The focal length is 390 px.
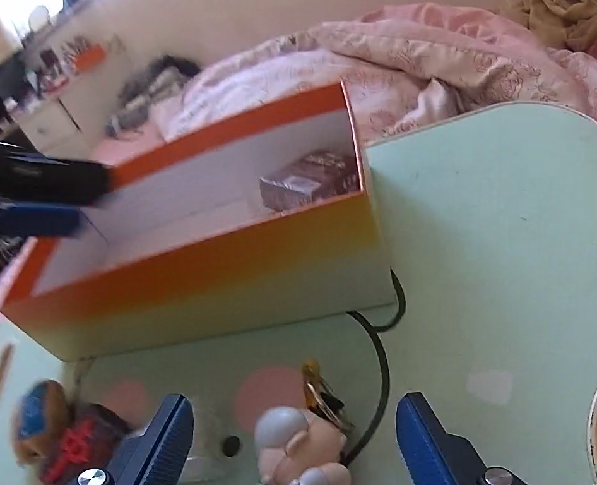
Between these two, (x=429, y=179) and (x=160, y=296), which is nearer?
(x=160, y=296)

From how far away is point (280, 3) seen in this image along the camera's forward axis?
3.724ft

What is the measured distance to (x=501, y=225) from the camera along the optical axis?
0.194 metres

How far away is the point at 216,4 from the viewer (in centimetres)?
119.4

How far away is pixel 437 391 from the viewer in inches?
5.67

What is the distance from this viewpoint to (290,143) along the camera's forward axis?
0.260 metres

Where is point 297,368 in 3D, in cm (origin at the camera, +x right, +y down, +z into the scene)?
(0.0, 5.9, 17.5)

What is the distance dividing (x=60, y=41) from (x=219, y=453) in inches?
79.37

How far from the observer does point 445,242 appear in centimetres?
19.9

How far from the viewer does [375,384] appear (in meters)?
0.157

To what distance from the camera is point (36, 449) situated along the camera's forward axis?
162 mm

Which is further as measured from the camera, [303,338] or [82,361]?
[82,361]

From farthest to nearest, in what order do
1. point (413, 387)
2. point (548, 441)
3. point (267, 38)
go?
1. point (267, 38)
2. point (413, 387)
3. point (548, 441)

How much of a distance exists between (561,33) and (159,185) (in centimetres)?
90.3

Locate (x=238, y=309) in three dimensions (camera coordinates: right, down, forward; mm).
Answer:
(-29, 32, 185)

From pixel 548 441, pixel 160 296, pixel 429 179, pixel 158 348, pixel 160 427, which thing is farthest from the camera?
pixel 429 179

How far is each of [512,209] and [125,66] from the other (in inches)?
65.40

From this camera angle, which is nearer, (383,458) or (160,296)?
(383,458)

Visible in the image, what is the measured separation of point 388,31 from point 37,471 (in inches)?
21.47

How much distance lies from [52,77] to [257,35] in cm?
93.0

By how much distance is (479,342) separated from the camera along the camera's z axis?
5.99 inches

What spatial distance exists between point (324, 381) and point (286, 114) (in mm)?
169

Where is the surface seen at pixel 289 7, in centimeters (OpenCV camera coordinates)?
(-2.6, -79.6, 113.8)
